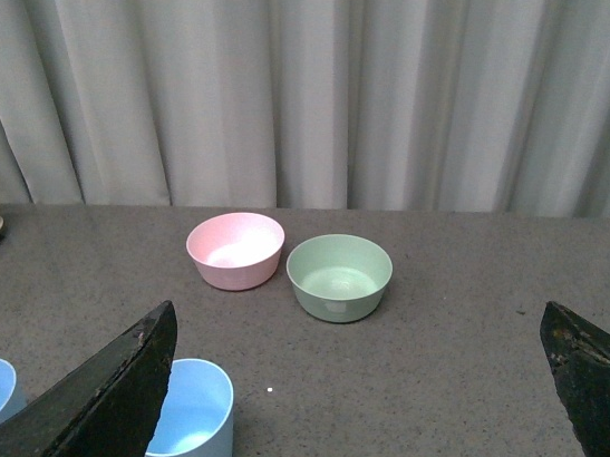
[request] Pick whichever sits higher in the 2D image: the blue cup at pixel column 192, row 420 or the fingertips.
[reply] The fingertips are higher in the 2D image.
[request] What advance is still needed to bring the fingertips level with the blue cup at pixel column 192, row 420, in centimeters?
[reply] It's 15.5 cm.
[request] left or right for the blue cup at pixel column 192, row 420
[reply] Should be left.
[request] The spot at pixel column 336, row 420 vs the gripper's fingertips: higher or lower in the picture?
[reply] The spot at pixel column 336, row 420 is lower in the picture.
